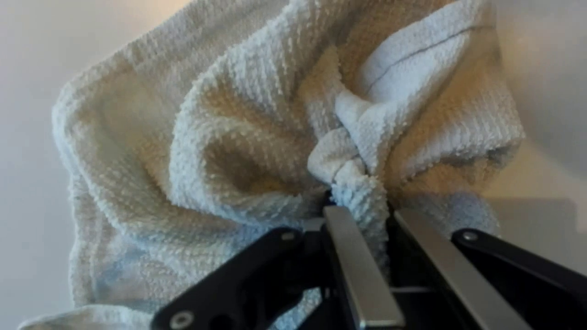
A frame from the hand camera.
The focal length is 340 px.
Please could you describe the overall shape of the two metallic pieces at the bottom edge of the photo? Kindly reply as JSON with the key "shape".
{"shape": "long, narrow strips"}

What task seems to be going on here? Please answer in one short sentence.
The gripper seems to be grasping a crumpled cloth on a pale surface.

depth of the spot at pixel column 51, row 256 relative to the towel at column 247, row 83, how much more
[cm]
5.9

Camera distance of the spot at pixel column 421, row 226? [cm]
10.9

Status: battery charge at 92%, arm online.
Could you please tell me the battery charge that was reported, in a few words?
92%

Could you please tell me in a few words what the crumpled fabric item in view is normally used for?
Drying or wiping things

